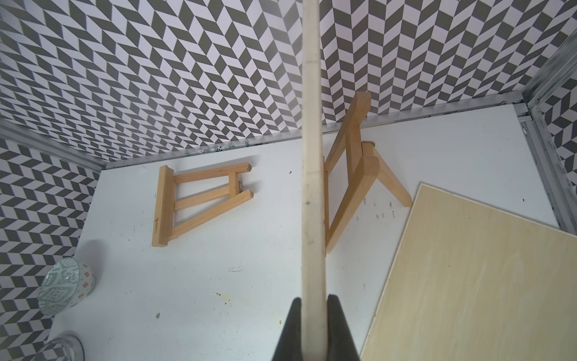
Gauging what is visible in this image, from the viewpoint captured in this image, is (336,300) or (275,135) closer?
(336,300)

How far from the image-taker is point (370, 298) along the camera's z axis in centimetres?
36.8

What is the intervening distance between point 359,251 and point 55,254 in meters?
0.80

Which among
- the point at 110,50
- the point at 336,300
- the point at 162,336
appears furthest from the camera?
the point at 162,336

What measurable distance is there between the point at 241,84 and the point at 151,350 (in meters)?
0.55

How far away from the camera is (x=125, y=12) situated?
1.019 feet

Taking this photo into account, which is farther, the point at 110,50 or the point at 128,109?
the point at 128,109

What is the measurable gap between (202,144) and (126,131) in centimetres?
17.9

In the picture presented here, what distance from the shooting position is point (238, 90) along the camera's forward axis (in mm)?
432

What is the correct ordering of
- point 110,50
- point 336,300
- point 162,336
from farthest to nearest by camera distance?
point 162,336
point 110,50
point 336,300

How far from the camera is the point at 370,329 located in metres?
0.35

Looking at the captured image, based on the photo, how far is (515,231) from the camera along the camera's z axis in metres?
0.34

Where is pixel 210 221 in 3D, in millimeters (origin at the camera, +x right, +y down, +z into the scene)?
(-188, 93, 516)

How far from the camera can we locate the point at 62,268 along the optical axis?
0.53m

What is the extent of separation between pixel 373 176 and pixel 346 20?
24.4cm

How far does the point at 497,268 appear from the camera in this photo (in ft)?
1.08

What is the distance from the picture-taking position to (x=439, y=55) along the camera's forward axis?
353 millimetres

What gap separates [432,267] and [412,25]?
0.37 metres

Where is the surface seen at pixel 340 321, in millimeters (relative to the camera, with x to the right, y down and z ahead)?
(18, 45, 71)

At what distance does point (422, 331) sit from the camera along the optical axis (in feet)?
1.08

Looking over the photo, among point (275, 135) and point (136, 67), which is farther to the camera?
point (275, 135)

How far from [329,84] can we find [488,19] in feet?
0.80

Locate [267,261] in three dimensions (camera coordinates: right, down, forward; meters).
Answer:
(-0.043, 0.159, 0.443)
